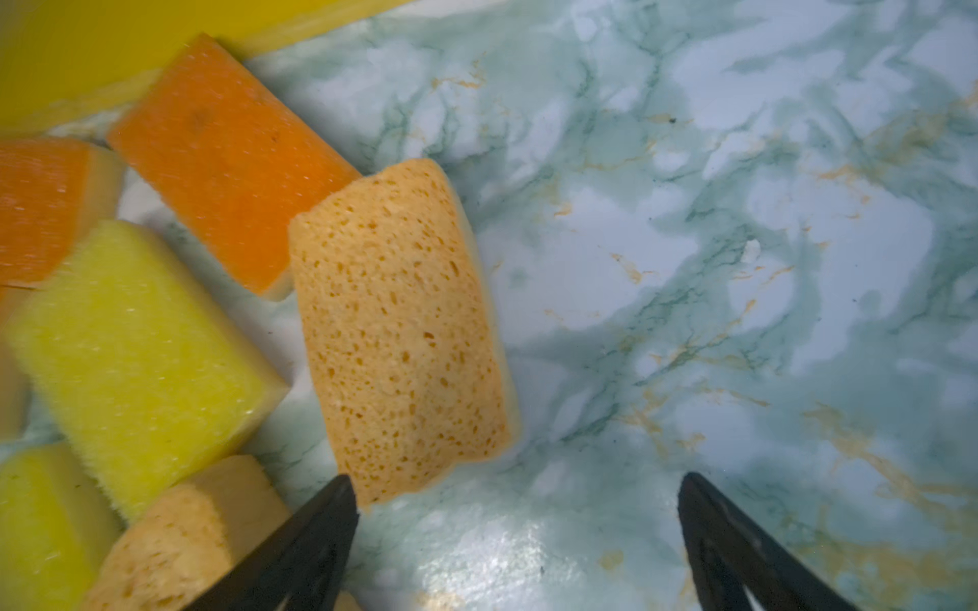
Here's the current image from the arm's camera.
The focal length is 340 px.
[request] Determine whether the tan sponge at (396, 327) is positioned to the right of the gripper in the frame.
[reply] no
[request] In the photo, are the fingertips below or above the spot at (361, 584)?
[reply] above
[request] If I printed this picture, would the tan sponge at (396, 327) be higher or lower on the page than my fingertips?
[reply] higher
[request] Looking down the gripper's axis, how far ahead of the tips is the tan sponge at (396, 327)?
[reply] 45 millimetres
